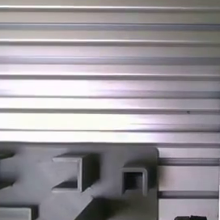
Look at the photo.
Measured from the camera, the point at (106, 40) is 38.6 centimetres away.
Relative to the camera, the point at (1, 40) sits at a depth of 40.9 centimetres.
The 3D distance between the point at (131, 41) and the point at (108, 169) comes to 15.2 centimetres.
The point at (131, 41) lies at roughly 38.1 centimetres from the camera.
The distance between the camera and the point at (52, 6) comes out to 39.9 centimetres.
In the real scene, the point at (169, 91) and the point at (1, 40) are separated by 20.8 centimetres, point to point.
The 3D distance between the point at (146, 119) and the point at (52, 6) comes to 17.4 centimetres.
